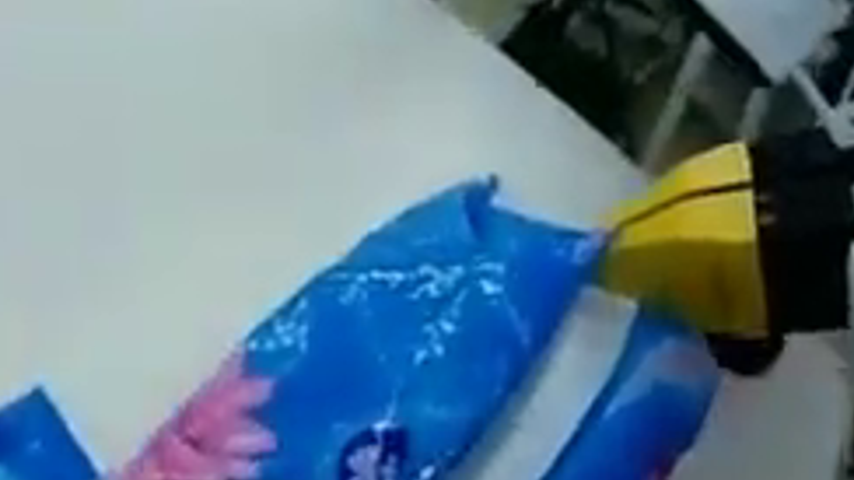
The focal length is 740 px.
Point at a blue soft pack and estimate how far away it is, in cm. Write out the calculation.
Pixel: (376, 376)
Edges: (290, 301), (458, 460)
Span in the image = √((458 - 290)² + (460 - 301)²) = 231 px
Actual span ≈ 4.2 cm
Depth = focal length · actual span / span in the image = 740 · 4.2 / 231 = 13.5 cm
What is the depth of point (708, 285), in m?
0.144
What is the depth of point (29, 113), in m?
0.301
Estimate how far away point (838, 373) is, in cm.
40.2
